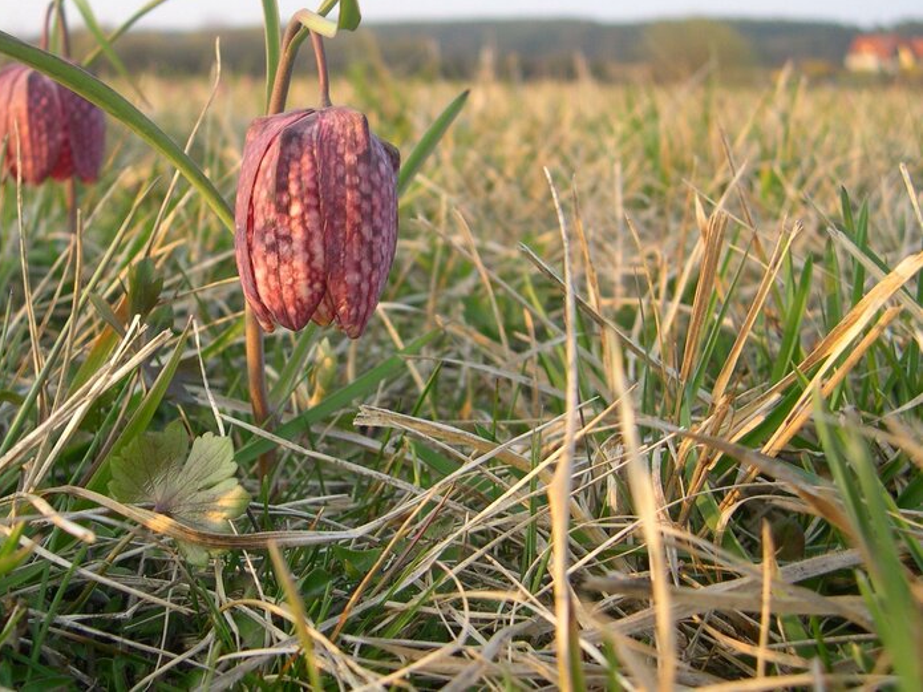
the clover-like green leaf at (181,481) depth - 0.243 m
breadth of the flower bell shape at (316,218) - 0.027 m
